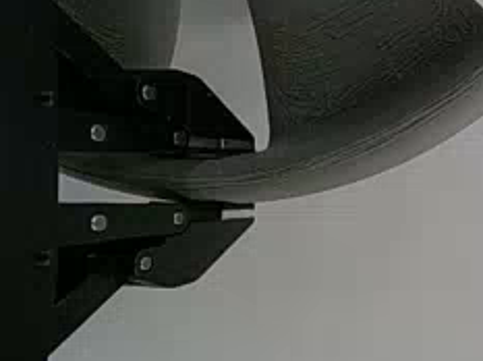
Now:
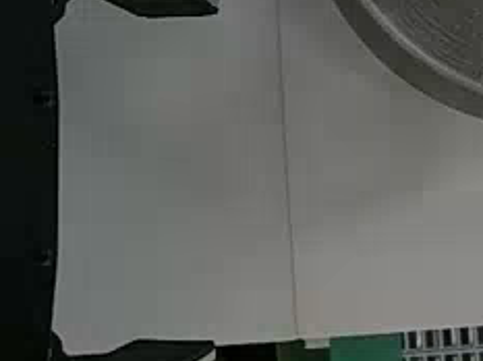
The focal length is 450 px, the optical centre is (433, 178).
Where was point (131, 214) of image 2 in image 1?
out of view
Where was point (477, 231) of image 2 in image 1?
[245, 299]
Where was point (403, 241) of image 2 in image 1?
[151, 308]
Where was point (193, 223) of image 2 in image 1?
out of view
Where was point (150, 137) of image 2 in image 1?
out of view
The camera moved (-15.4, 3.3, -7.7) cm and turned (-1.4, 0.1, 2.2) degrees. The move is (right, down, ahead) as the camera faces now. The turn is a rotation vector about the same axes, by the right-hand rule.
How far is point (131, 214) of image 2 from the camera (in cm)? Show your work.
Same point in image 1: out of view, so can't triangulate
Estimated depth ≈ 36.2 cm
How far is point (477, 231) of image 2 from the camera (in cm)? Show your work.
Same point in image 1: (245, 299)
Lens distortion: small
Without the rotation = (245, 299) rotated by (1.4, -0.1, -2.2) degrees = (250, 294)
Disparity in x = 250 − 477 = -227 px
Pixels from centre = 250 − 433 = -183 px
Depth = (focal length × move right − pixels from centre × move ahead) / disparity = (450 × (-15.4) − (-183) × (-7.7)) / (-227) = (-6930 − 1409.1) / (-227) = -8339.1 / (-227) = 36.7 cm
